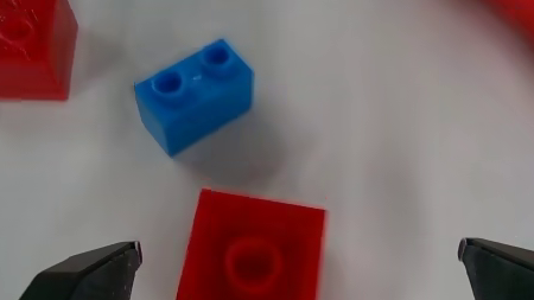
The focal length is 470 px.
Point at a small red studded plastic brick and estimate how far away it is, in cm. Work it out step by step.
Location: (254, 250)
Edge pixels: (187, 255), (318, 277)
Apparent size = sqrt((318 - 187)**2 + (277 - 255)**2) = 133 px
Physical size ~ 3.7 cm
Depth = focal length * physical size / apparent size = 470 * 3.7 / 133 = 13.1 cm
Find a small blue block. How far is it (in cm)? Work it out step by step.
Location: (201, 93)
Edge pixels: (145, 125), (246, 64)
Apparent size = sqrt((246 - 145)**2 + (125 - 64)**2) = 118 px
Physical size ~ 3.8 cm
Depth = focal length * physical size / apparent size = 470 * 3.8 / 118 = 15.1 cm
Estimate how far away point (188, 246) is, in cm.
13.0
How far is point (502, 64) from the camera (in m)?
0.179
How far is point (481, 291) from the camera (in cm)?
9.8
